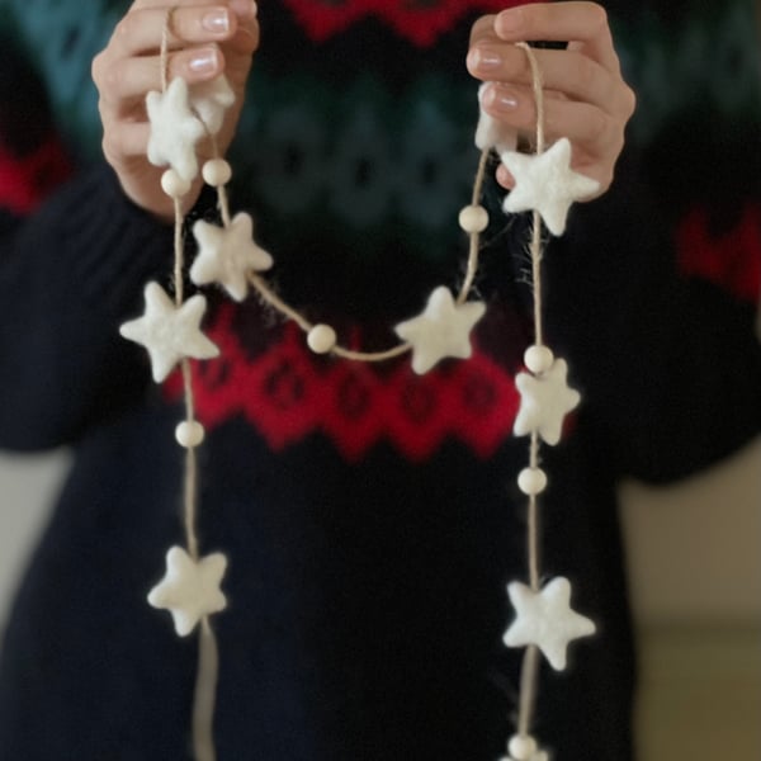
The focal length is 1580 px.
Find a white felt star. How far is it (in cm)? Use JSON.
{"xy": [174, 130], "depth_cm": 71.7}
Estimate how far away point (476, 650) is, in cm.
89.3
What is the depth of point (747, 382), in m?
1.02
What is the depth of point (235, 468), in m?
0.89
